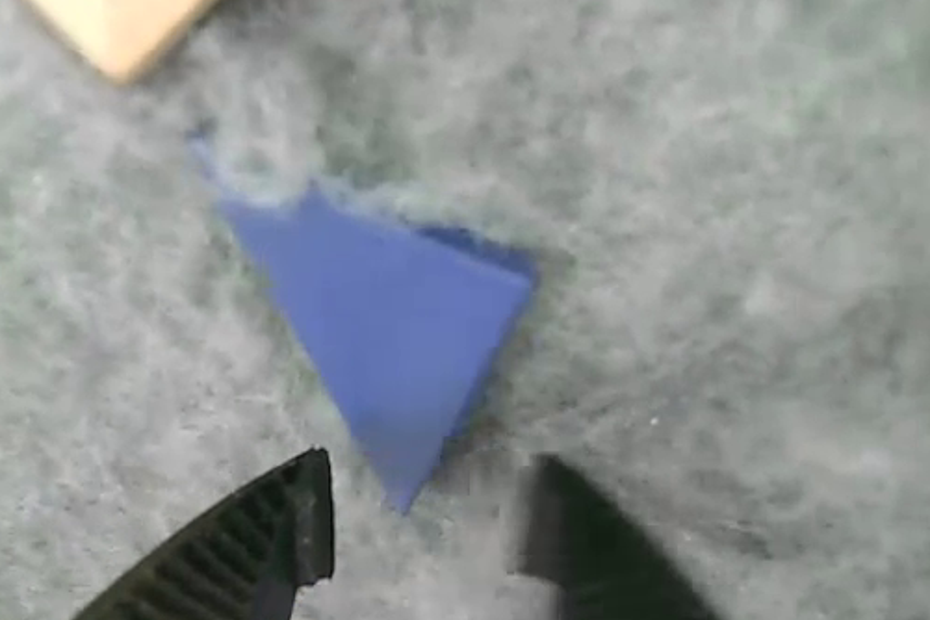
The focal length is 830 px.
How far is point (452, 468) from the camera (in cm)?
13.5
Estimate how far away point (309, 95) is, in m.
0.11
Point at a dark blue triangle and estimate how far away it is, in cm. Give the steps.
Location: (400, 310)
Edges: (311, 357), (498, 246)
Size in pixels = √((498 - 311)² + (357 - 246)²) = 217 px
True size ≈ 3.2 cm
Depth = focal length · true size / size in pixels = 830 · 3.2 / 217 = 12.2 cm
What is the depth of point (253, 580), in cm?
9.9
